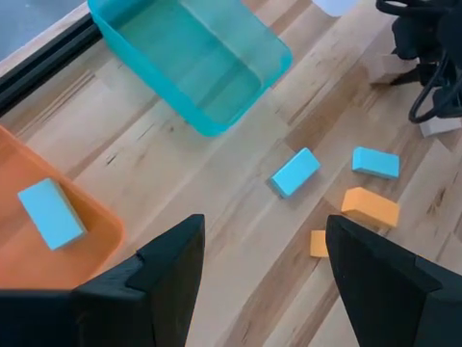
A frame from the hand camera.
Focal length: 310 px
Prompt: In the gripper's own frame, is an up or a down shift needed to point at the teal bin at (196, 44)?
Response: Up

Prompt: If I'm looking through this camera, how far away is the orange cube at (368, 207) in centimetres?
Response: 37 cm

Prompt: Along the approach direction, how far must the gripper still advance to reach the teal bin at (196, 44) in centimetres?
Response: 32 cm

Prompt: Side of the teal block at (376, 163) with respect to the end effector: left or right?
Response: Right

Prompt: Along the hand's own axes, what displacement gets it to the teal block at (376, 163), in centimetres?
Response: Right 16 cm, down 7 cm, forward 29 cm

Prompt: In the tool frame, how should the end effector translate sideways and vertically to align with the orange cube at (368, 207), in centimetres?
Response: Right 14 cm, down 11 cm

